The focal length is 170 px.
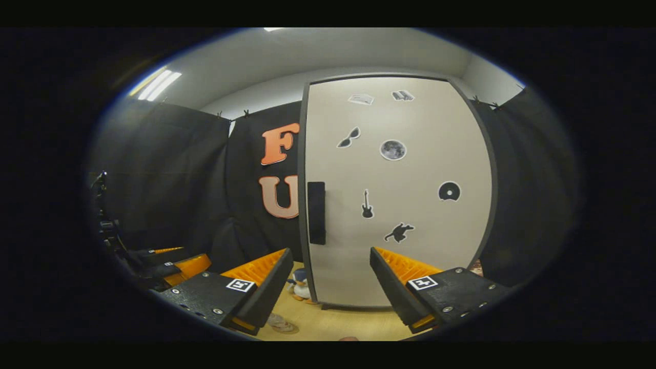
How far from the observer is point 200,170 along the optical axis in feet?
2.37

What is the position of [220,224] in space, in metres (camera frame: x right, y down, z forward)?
(-0.607, 0.226, 0.746)

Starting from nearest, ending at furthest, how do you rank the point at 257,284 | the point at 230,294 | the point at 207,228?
the point at 230,294 < the point at 257,284 < the point at 207,228

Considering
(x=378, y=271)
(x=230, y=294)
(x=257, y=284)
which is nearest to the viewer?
(x=230, y=294)

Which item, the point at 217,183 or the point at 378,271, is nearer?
the point at 378,271

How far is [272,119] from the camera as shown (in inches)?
32.30

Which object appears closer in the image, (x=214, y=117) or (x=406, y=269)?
(x=406, y=269)

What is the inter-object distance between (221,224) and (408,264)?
94.3 cm

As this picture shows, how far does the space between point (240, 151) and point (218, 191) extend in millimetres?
280

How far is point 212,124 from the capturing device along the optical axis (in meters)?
0.76

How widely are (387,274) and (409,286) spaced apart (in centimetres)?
2.7

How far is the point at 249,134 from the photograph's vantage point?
0.81m

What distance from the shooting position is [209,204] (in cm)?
72.7

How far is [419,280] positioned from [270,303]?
89 mm

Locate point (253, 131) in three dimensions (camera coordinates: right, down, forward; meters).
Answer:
(-0.424, -0.363, 0.805)

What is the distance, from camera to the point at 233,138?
79.4cm

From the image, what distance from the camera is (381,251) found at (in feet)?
0.43

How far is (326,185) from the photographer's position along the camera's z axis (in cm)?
26.8

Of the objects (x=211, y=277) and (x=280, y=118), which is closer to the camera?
(x=211, y=277)

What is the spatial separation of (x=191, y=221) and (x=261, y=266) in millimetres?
956

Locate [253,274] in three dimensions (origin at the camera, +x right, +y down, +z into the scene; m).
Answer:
(-0.049, 0.064, 0.085)

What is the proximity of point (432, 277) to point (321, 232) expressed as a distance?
0.705 ft

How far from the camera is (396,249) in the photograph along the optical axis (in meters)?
0.23
